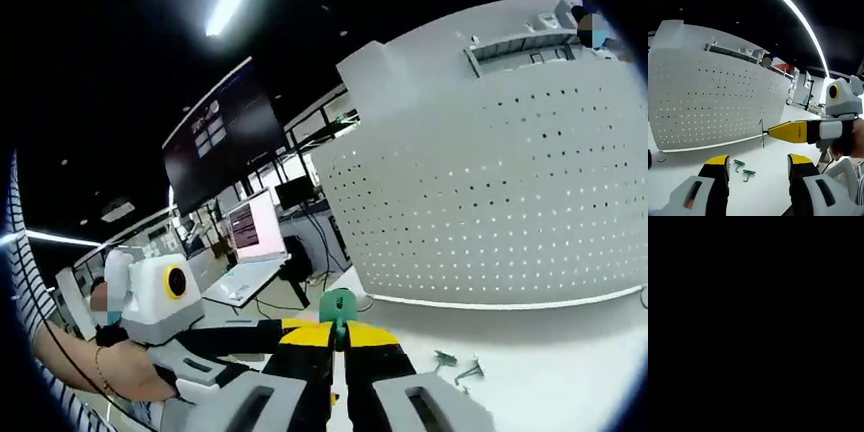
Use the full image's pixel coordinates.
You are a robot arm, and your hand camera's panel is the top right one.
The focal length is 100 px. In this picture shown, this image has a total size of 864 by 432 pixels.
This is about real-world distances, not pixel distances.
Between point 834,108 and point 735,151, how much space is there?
1.264ft

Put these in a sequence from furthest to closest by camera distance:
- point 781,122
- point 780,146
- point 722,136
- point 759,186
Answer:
point 781,122, point 780,146, point 722,136, point 759,186

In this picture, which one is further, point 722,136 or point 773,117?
point 773,117

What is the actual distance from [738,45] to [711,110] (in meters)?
3.080

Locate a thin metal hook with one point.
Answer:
(762,133)

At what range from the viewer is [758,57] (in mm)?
2681

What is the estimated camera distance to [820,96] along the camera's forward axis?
166.82 inches

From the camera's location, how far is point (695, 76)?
24.4 cm

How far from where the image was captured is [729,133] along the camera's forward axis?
40.4 centimetres

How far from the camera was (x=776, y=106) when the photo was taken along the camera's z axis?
0.558m

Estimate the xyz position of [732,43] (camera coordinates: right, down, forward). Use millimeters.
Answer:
(-733, -2038, 2439)

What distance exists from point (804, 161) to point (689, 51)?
36.4 centimetres

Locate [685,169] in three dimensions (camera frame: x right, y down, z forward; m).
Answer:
(-0.236, 0.201, 0.200)

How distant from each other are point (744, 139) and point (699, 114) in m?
0.267

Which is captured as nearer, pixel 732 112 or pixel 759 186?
pixel 759 186

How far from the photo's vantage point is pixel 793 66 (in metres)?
4.281

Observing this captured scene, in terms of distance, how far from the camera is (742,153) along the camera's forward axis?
1.229ft

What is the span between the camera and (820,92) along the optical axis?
13.842ft
